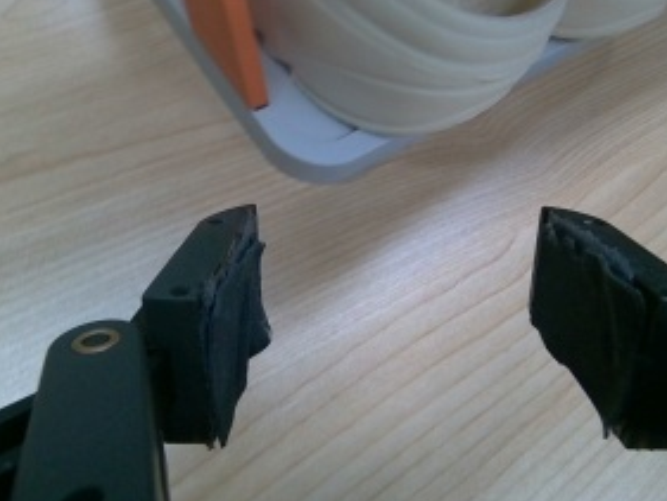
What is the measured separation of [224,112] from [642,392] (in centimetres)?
15.0

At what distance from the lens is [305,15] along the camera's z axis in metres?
0.151

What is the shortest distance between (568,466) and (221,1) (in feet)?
0.570

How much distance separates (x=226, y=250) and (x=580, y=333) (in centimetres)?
6.2

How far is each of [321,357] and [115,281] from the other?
0.209 ft

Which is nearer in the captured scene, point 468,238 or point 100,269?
point 100,269

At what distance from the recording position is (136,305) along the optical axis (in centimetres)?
14.8

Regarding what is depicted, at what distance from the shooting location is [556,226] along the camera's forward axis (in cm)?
9.5

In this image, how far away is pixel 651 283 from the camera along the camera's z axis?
72 millimetres

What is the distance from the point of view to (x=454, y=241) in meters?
0.179

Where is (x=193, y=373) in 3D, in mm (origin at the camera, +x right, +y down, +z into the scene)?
(-20, 18, 75)

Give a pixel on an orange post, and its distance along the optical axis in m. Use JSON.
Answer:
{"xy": [224, 24], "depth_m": 0.152}

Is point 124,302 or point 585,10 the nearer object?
point 124,302

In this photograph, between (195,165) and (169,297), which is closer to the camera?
(169,297)

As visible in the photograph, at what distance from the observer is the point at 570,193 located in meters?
0.199

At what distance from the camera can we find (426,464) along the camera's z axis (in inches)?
5.88

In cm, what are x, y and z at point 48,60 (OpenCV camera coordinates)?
(-9.4, -6.3, 17.1)

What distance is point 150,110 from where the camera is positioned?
17.2cm
